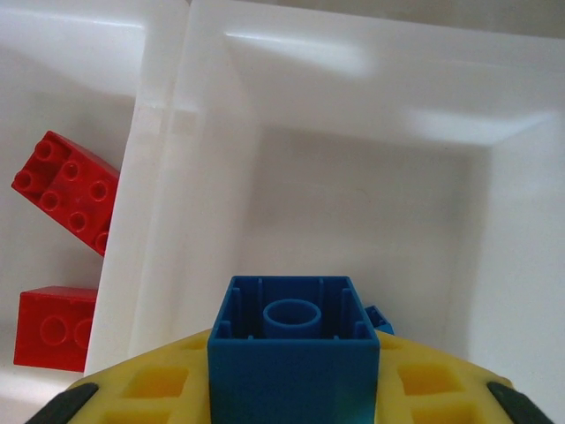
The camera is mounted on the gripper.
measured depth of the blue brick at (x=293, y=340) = 63 millimeters
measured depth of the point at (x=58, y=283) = 174 millimeters
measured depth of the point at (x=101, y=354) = 91 millimeters
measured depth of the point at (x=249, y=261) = 165 millimeters
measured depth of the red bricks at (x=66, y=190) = 153 millimeters
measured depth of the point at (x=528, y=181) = 114 millimeters
